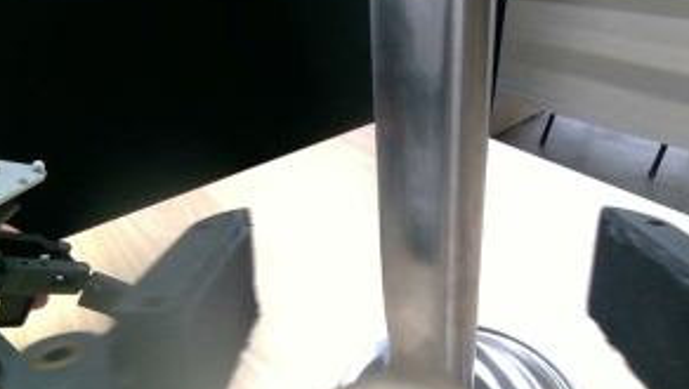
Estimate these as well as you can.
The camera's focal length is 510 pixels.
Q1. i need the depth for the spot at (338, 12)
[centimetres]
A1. ~94 centimetres.

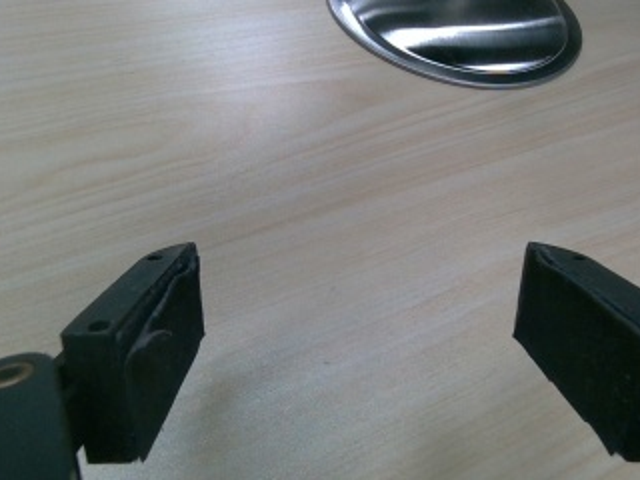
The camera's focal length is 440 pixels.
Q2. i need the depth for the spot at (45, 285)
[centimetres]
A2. ~14 centimetres.

